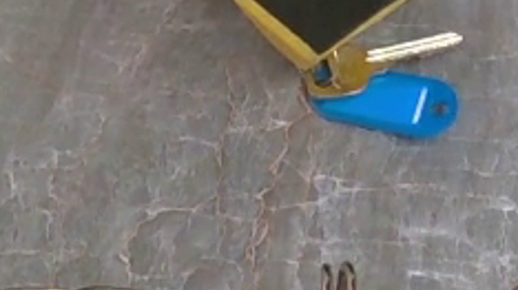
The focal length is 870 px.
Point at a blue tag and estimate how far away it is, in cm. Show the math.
Location: (408, 105)
Edges: (381, 132), (391, 71)
Size in the image = √((391 - 381)² + (132 - 71)²) = 62 px
Real size ≈ 1.9 cm
Depth = focal length · real size / size in the image = 870 · 1.9 / 62 = 26.7 cm
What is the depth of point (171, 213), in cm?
26.2
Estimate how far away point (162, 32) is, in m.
0.296
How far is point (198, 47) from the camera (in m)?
0.293
